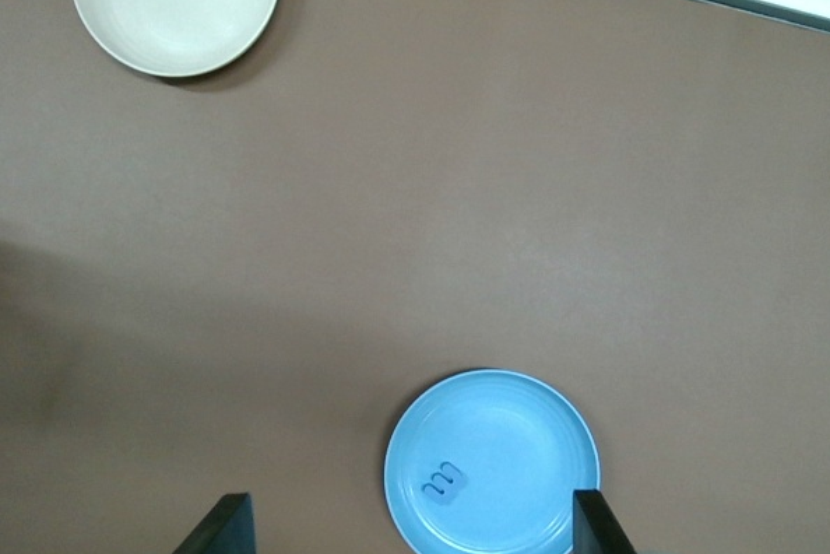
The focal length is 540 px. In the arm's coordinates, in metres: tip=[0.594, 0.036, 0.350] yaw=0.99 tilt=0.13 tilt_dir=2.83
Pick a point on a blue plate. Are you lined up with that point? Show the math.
Blue plate: pixel (517, 525)
Spot straight below the gripper: (449, 368)
Offset right in the picture: about 0.063 m
Offset up in the picture: about -0.147 m
Picture right, in the arm's axes = (cos(yaw), sin(yaw)) = (cos(0.99), sin(0.99)) = (0.549, 0.836)
Picture up, in the arm's axes = (-sin(yaw), cos(yaw)) = (-0.836, 0.549)
Move = offset right * picture right + offset up * picture up = 0.063 * (0.549, 0.836) + (-0.147) * (-0.836, 0.549) = (0.157, -0.028) m
Target = tip + move = (0.594, 0.036) + (0.157, -0.028) = (0.751, 0.008) m
Distance to move = sqrt(0.157^2 + (-0.028)^2) = 0.159 m
Lined up (within 0.02 m)? 0.159 >= 0.02, so no
